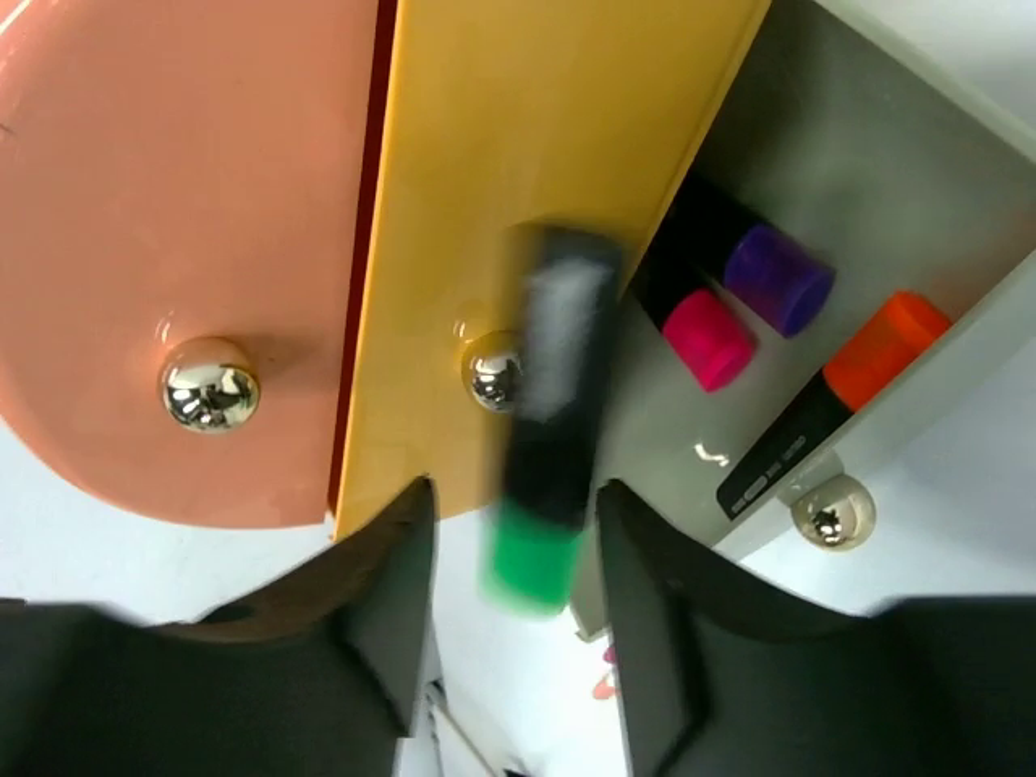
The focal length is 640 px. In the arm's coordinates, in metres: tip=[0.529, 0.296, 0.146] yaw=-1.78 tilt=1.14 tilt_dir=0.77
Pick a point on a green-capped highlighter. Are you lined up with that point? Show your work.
Green-capped highlighter: pixel (543, 488)
Where the gripper would land if lowered vertically: (589, 470)
Gap right in the image ≈ -0.009 m
Gap up in the image ≈ -0.007 m
Image right, in the arm's axes = (cos(yaw), sin(yaw)) = (cos(-1.78), sin(-1.78)) = (-0.208, -0.978)
Image up, in the arm's axes = (-sin(yaw), cos(yaw)) = (0.978, -0.208)
Move = gap right × image right + gap up × image up = -0.009 × (-0.208, -0.978) + (-0.007) × (0.978, -0.208) = (-0.005, 0.010) m
Target = tip + move = (0.529, 0.296) + (-0.005, 0.010) = (0.524, 0.306) m
Distance to move = √((-0.005)² + 0.010²) = 0.011 m
Lined up (within 0.02 m)? 0.011 < 0.02, so yes
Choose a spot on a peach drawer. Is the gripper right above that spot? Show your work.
Peach drawer: pixel (180, 212)
Where the gripper would land if lowered vertically: (589, 470)
Gap right in the image ≈ -0.029 m
Gap up in the image ≈ 0.062 m
Image right, in the arm's axes = (cos(yaw), sin(yaw)) = (cos(-1.78), sin(-1.78)) = (-0.208, -0.978)
Image up, in the arm's axes = (-sin(yaw), cos(yaw)) = (0.978, -0.208)
Move = gap right × image right + gap up × image up = -0.029 × (-0.208, -0.978) + 0.062 × (0.978, -0.208) = (0.067, 0.015) m
Target = tip + move = (0.529, 0.296) + (0.067, 0.015) = (0.596, 0.311) m
Distance to move = √(0.067² + 0.015²) = 0.069 m
Lined up (within 0.02 m)? 0.069 ≥ 0.02, so no
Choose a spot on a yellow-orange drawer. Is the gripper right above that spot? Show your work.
Yellow-orange drawer: pixel (518, 146)
Where the gripper would land if lowered vertically: (589, 470)
Gap right in the image ≈ -0.006 m
Gap up in the image ≈ 0.074 m
Image right, in the arm's axes = (cos(yaw), sin(yaw)) = (cos(-1.78), sin(-1.78)) = (-0.208, -0.978)
Image up, in the arm's axes = (-sin(yaw), cos(yaw)) = (0.978, -0.208)
Move = gap right × image right + gap up × image up = -0.006 × (-0.208, -0.978) + 0.074 × (0.978, -0.208) = (0.074, -0.010) m
Target = tip + move = (0.529, 0.296) + (0.074, -0.010) = (0.603, 0.286) m
Distance to move = √(0.074² + (-0.010)²) = 0.075 m
Lined up (within 0.02 m)? 0.075 ≥ 0.02, so no
